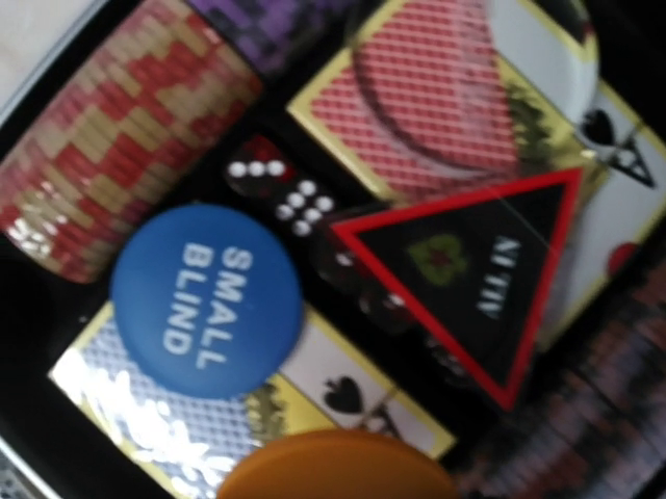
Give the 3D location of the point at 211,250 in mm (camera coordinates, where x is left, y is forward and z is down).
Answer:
(28, 127, 0)

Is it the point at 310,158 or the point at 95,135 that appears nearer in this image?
the point at 95,135

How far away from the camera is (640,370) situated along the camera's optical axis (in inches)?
4.47

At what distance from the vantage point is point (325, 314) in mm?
133

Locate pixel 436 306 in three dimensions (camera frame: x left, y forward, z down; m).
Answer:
(-0.025, 0.121, 0.013)

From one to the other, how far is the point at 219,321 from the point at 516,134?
0.086 m

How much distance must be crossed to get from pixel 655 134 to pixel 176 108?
0.400 feet

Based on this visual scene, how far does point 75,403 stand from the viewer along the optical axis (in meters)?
0.133

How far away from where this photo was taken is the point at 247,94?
0.124 metres

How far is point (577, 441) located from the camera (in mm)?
114

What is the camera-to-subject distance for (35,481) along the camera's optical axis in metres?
0.126

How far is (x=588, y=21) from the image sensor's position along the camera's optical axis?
0.119 meters

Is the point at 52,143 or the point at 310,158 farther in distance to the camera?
the point at 310,158

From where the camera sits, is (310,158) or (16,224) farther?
(310,158)

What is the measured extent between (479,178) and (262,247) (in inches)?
2.15

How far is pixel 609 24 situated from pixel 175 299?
0.129 meters

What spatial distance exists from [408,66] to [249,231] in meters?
0.056

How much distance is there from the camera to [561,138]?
12.2cm

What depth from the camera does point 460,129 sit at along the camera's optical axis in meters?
0.125

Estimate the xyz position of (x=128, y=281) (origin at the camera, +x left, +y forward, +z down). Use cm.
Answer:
(5.0, 12.7, 0.8)

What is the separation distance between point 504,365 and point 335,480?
0.054 metres
